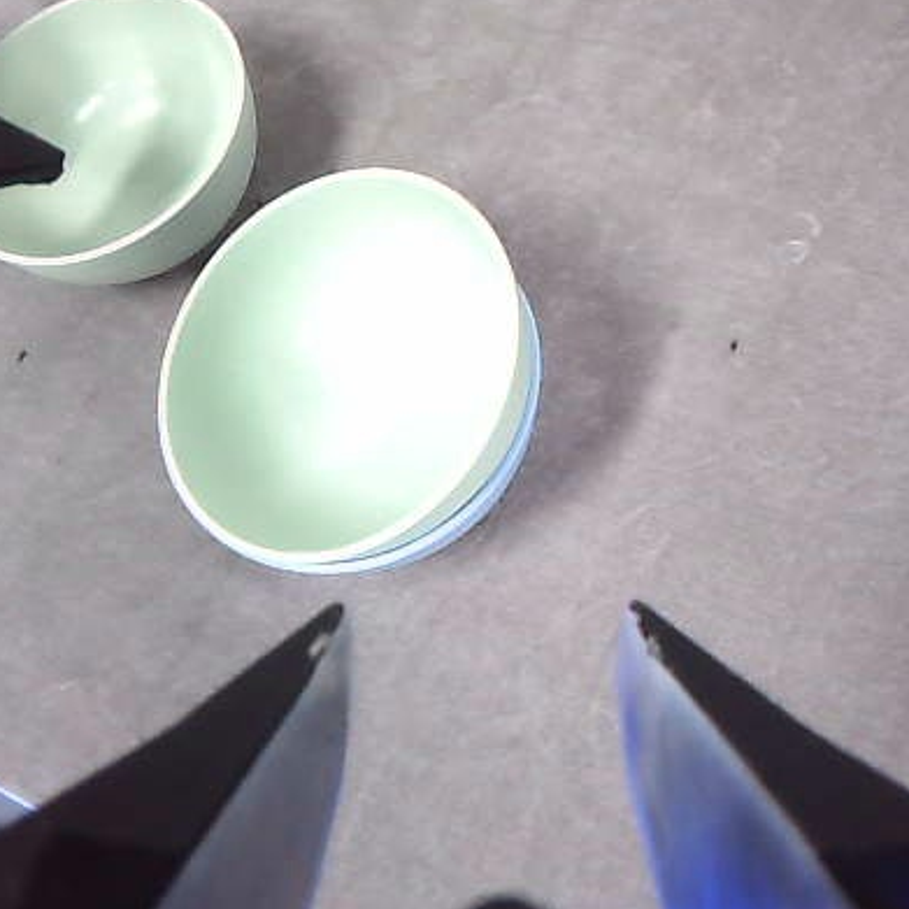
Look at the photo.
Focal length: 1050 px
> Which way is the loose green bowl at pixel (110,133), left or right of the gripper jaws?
Left
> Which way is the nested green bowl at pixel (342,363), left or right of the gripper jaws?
Left
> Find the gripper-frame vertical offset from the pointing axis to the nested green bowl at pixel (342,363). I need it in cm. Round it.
Down 5 centimetres
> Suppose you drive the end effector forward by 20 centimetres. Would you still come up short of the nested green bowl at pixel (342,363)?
Yes
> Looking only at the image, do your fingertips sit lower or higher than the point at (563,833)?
Higher
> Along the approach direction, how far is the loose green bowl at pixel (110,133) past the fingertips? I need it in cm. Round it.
38 centimetres
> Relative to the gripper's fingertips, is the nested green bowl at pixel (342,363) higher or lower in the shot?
Higher
